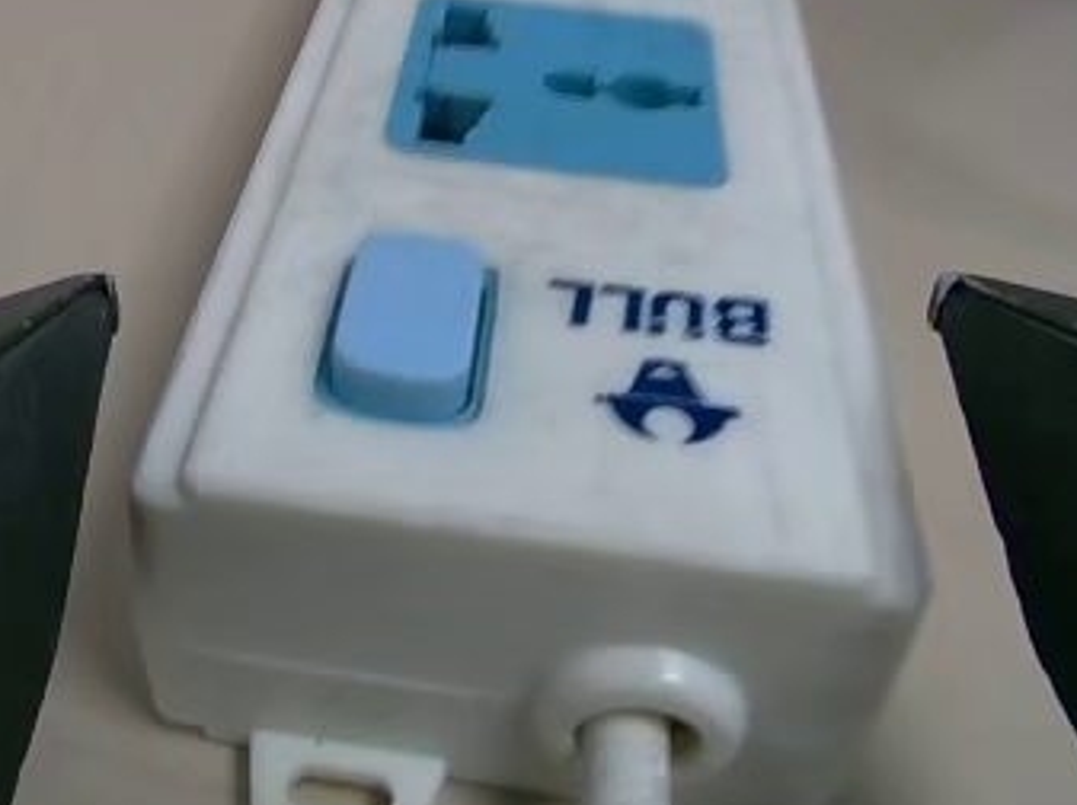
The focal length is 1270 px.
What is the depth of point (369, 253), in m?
0.103
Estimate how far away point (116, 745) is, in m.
0.108
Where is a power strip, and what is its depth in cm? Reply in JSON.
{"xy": [519, 455], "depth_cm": 9.2}
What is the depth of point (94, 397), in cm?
9.6
